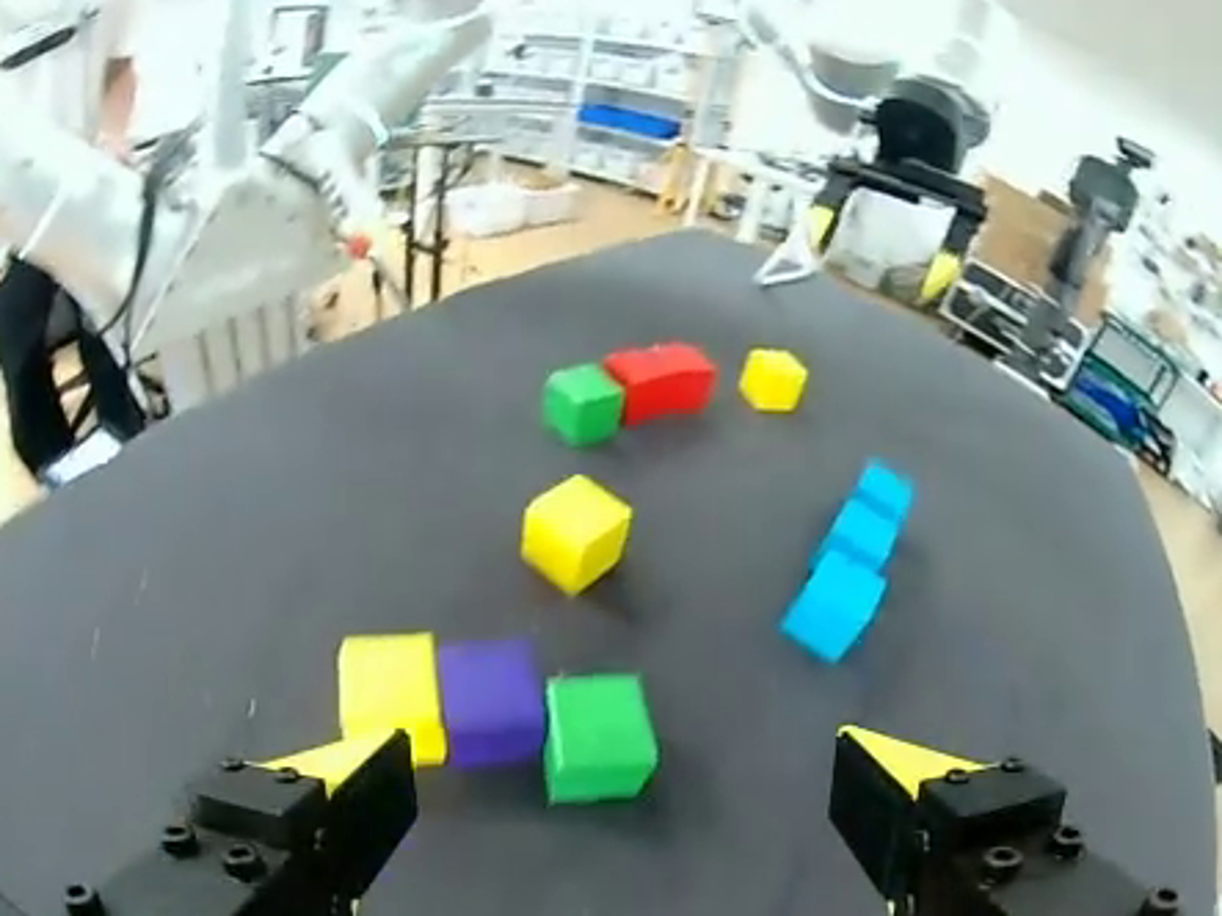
Input: Tell me the width of the yellow cube near x=575, y=525 in the real world.
a: 94 mm
b: 43 mm
c: 64 mm
Output: b: 43 mm
Input: how wide would u say the green cube near x=599, y=718 is
a: 60 mm
b: 113 mm
c: 32 mm
d: 215 mm
Output: c: 32 mm
Input: If you measured from the camera, would the purple cube near x=495, y=702 or the blue cube near x=837, y=605 be closer?
a: the blue cube
b: the purple cube
Output: b: the purple cube
Input: Please tell me whether the yellow cube near x=575, y=525 or the green cube near x=599, y=718 is farther from the camera.
a: the green cube
b: the yellow cube
Output: b: the yellow cube
